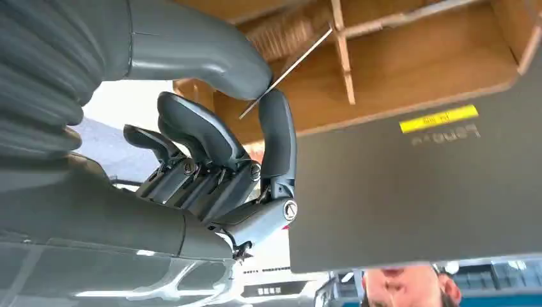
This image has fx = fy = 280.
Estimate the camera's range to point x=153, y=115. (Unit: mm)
431 mm
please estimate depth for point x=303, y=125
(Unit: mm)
197 mm
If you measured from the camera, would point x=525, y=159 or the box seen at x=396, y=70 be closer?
the box seen at x=396, y=70
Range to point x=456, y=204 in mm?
254 mm
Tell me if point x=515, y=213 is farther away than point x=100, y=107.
no
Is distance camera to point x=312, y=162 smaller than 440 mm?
yes
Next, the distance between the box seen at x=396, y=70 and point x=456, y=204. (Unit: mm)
152 mm
